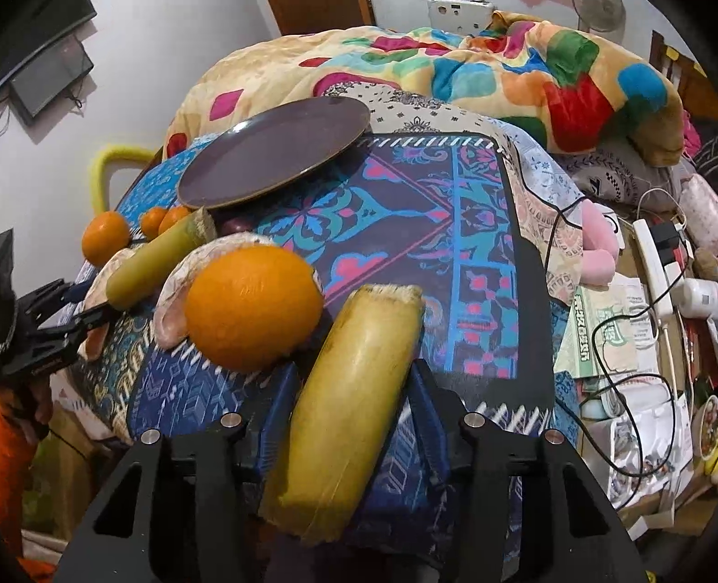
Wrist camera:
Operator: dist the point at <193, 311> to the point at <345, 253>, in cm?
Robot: The distance is about 9.2 centimeters.
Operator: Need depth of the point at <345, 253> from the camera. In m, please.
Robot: Estimated at 0.162 meters.
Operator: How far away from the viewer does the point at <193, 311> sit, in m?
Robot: About 0.098 meters from the camera.
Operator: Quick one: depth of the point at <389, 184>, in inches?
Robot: It's roughly 7.3 inches from the lens.
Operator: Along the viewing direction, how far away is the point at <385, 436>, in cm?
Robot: Its depth is about 9.9 centimeters.
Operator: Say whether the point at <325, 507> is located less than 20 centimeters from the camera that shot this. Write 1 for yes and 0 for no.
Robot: 1
